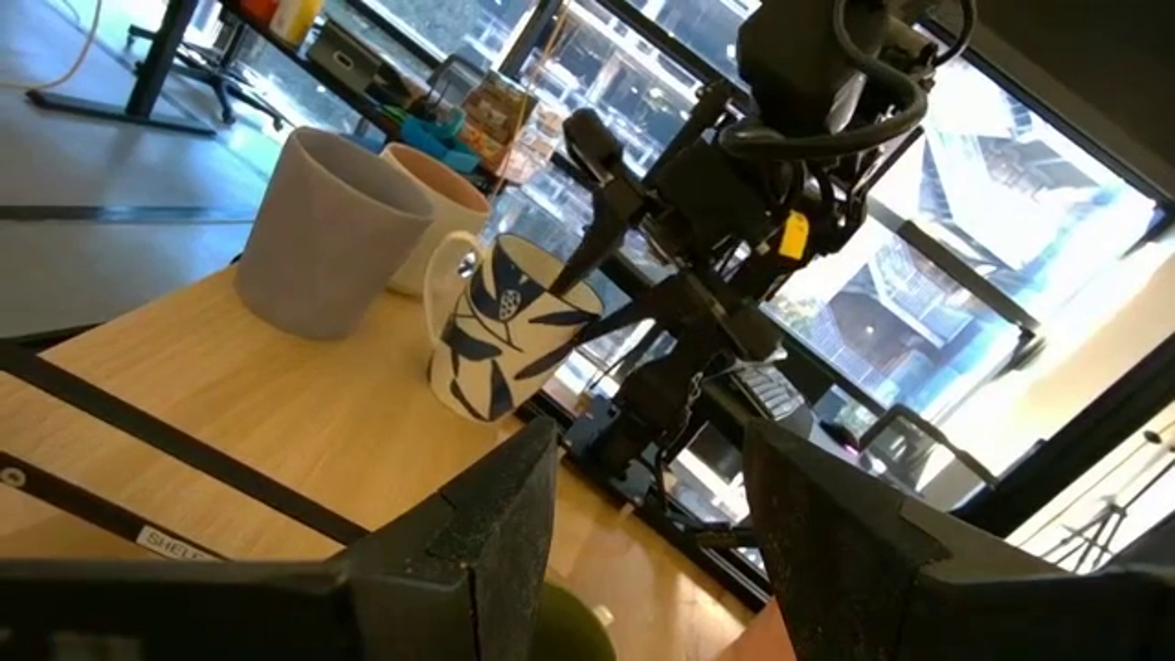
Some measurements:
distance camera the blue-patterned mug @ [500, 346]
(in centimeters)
About 36.2 cm from the camera.
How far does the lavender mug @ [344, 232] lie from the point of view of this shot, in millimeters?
Approximately 315 mm.
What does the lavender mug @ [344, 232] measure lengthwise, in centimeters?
Looks like 11.8 cm.
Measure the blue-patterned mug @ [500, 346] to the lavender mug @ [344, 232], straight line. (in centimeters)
Roughly 10.8 cm.
